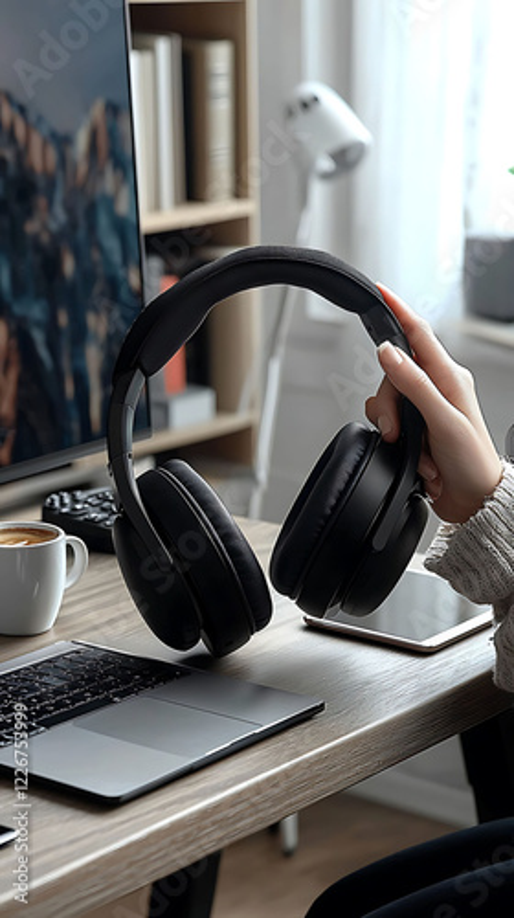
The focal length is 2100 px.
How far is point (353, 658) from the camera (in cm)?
107.3
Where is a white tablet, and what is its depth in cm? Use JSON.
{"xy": [412, 615], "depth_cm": 112.0}
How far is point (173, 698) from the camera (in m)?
1.012
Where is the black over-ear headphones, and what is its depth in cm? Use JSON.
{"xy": [325, 514], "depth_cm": 101.6}
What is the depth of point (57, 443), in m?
1.258
